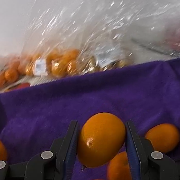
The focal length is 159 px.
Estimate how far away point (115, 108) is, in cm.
21.7
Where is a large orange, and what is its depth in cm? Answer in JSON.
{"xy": [101, 142], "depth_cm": 9.8}
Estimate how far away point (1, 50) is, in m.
0.439
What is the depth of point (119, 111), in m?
0.212
